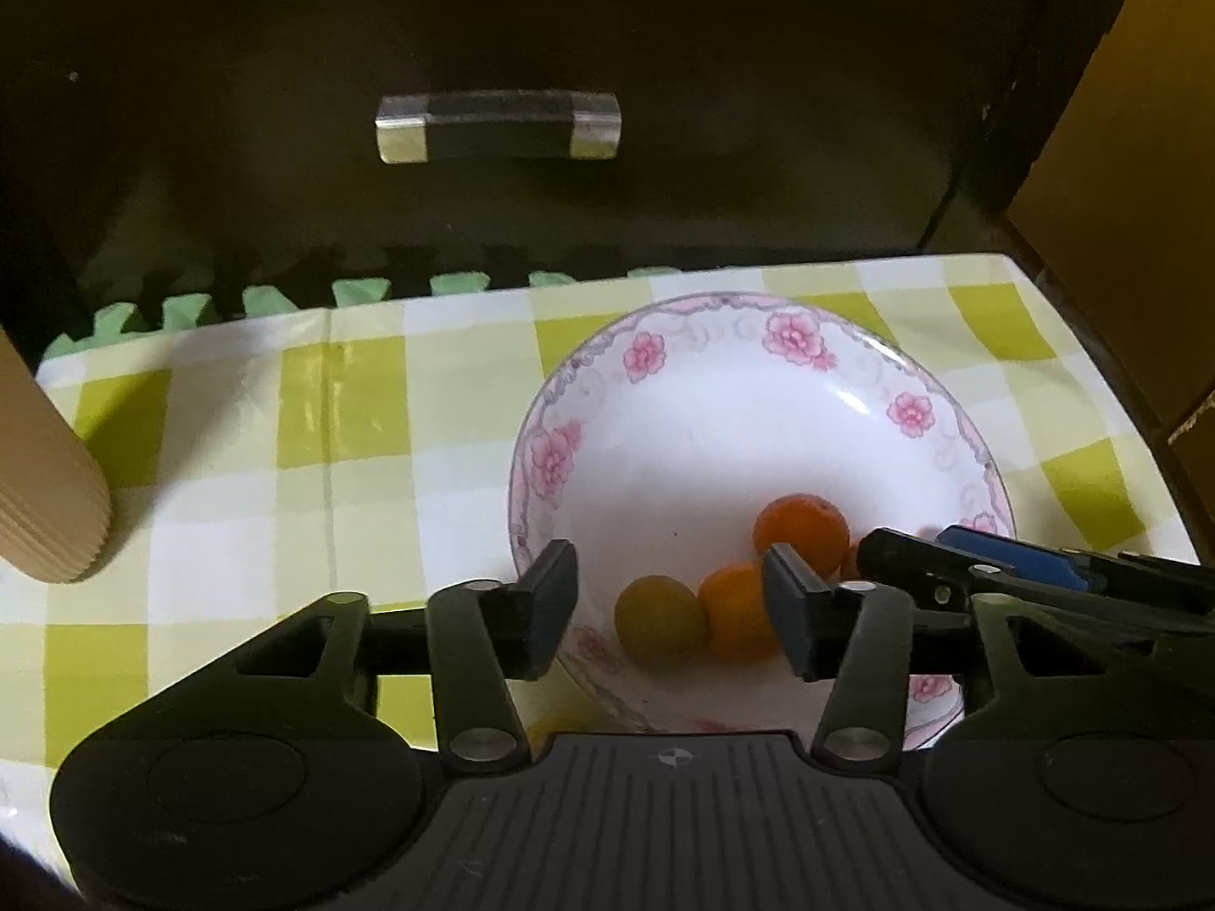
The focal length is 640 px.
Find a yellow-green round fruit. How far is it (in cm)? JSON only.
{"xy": [660, 617], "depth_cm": 17.8}
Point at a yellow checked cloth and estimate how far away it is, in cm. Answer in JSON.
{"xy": [251, 431], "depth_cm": 21.1}
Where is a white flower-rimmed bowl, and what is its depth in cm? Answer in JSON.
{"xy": [855, 346], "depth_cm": 25.9}
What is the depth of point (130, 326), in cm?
21.9
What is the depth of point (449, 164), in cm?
23.1
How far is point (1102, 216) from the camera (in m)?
0.659
